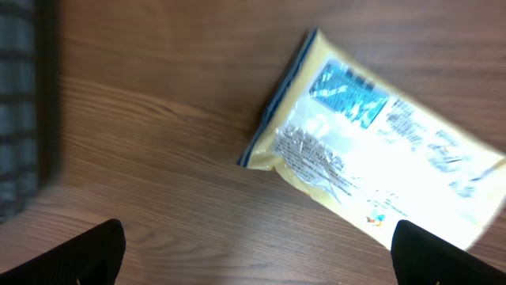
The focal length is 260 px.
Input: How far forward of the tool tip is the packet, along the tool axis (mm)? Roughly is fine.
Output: 128 millimetres
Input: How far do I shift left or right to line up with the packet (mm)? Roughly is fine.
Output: 95 millimetres to the right
